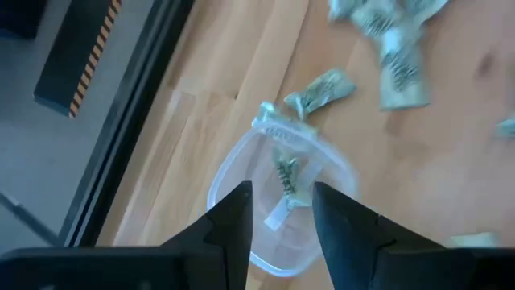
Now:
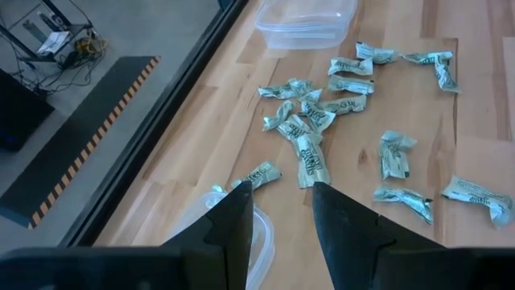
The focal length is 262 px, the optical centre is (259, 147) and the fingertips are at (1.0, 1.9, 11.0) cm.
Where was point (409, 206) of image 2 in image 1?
out of view
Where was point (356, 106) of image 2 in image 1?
out of view
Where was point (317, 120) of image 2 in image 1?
[416, 3]
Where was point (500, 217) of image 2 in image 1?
out of view
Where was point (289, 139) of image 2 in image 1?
[368, 36]
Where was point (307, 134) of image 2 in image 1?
[398, 27]
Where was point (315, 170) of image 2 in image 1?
[406, 85]
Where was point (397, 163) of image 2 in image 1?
out of view
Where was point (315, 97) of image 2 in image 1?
out of view
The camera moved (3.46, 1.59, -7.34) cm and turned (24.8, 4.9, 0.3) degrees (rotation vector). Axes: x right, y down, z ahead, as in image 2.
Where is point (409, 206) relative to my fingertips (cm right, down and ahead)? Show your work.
Match in image 1: out of view, so can't triangulate
Depth by eye ≈ 23.7 cm
Right of the camera = (x - centre x) * depth / focal length = (409 - 259) * 23.7 / 262 = 13.6 cm
Down from the camera = (y - centre y) * depth / focal length = (206 - 147) * 23.7 / 262 = 5.3 cm
From the fingertips = (right, down, depth) - fingertips = (13.6, 5.3, 23.7) - (1.0, 1.9, 11.0) = (12.6, 3.4, 12.7) cm
Between the fingers? no
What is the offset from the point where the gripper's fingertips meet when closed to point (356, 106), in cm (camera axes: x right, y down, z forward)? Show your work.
Match in image 1: out of view, so can't triangulate
Depth by eye ≈ 30.7 cm
Right of the camera = (x - centre x) * depth / focal length = (356 - 259) * 30.7 / 262 = 11.4 cm
Down from the camera = (y - centre y) * depth / focal length = (106 - 147) * 30.7 / 262 = -4.8 cm
From the fingertips = (right, down, depth) - fingertips = (11.4, -4.8, 30.7) - (1.0, 1.9, 11.0) = (10.4, -6.7, 19.7) cm
Between the fingers? no
